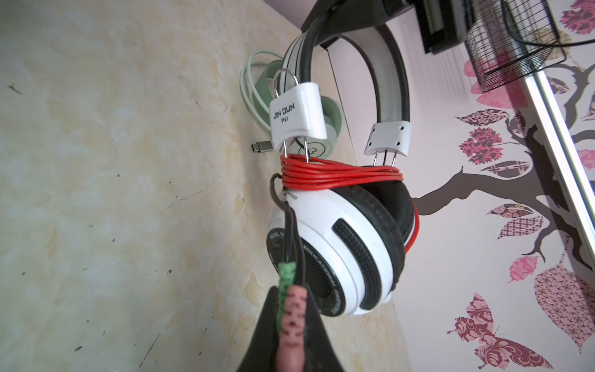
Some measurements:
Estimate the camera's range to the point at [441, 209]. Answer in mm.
591

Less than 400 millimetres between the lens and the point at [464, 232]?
No.

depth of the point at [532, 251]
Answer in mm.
487

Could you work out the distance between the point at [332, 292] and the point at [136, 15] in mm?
364

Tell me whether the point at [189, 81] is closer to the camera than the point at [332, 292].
No.

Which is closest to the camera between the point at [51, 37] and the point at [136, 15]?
point at [51, 37]

